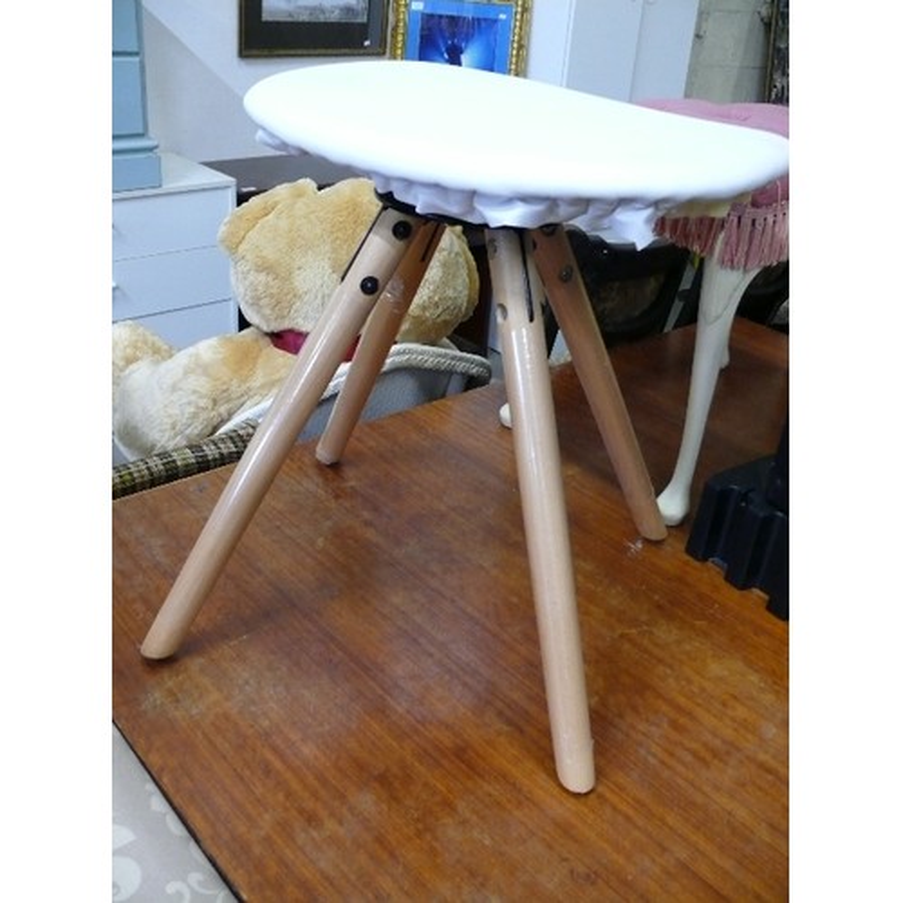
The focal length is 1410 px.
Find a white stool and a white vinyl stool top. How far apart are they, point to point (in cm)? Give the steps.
White stool: at (531, 257), depth ≈ 104.0 cm
White vinyl stool top: at (510, 147), depth ≈ 95.0 cm
Offset across the image ≈ 6.5 cm
Depth offset = 104.0 − 95.0 = 9.0 cm
Distance = √(offset across the image² + depth offset²) = √(6.5² + 9.0²) = 11.1 cm
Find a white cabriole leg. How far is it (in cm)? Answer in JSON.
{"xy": [705, 376], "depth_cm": 125.6}
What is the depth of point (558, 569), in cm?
103.2
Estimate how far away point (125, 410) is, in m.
1.563
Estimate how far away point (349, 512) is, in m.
1.292
